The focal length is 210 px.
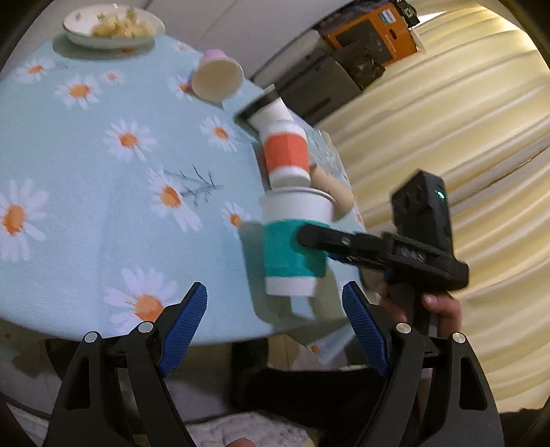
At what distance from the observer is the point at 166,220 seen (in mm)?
164

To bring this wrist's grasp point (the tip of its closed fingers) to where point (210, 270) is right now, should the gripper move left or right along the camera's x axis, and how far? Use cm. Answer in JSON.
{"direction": "left", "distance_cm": 5.7}

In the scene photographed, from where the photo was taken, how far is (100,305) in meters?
0.10

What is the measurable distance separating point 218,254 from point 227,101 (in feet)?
0.87

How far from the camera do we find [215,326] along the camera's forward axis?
0.16 m

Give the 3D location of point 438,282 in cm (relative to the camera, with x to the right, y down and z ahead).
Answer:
(12.6, 4.1, 12.7)

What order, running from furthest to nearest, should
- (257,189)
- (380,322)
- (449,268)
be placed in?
(257,189) → (449,268) → (380,322)

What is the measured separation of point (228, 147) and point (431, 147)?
3.436ft

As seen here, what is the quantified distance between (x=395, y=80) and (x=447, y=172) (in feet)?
2.16

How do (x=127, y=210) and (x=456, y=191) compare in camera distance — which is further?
(x=456, y=191)

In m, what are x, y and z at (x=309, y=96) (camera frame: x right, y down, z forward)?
(0.192, -0.767, 1.038)

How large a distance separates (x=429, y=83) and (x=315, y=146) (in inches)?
44.74

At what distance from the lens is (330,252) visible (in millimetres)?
162

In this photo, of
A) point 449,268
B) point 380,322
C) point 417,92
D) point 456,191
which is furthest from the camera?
point 417,92

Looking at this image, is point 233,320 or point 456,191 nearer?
point 233,320

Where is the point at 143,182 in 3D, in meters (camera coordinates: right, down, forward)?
(-0.117, -0.042, 0.158)

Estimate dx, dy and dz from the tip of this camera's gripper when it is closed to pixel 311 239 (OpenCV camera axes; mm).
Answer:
(28, -28, 34)

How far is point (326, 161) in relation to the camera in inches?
13.88

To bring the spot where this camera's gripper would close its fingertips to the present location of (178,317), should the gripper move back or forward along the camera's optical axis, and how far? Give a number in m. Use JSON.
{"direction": "back", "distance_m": 0.051}

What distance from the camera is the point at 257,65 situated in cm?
120.8

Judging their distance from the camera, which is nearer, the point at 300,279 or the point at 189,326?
the point at 189,326

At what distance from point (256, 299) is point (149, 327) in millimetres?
139

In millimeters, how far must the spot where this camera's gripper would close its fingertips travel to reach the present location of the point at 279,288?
45

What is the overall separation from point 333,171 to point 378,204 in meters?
0.77

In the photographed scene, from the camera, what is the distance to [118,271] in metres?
0.12

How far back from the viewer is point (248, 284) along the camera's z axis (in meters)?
0.20

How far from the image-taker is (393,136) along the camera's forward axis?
963 millimetres
